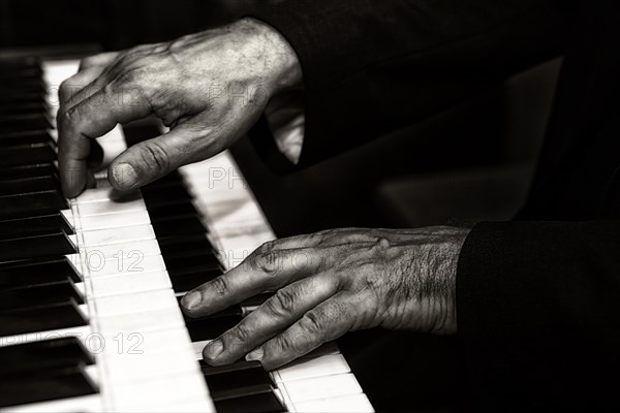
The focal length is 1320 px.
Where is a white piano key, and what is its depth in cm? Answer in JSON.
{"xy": [148, 366], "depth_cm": 77.9}
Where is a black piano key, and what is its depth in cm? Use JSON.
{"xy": [235, 378], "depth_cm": 80.4}
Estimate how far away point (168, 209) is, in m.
0.96
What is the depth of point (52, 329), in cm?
79.4
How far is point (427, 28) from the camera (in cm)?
108.0
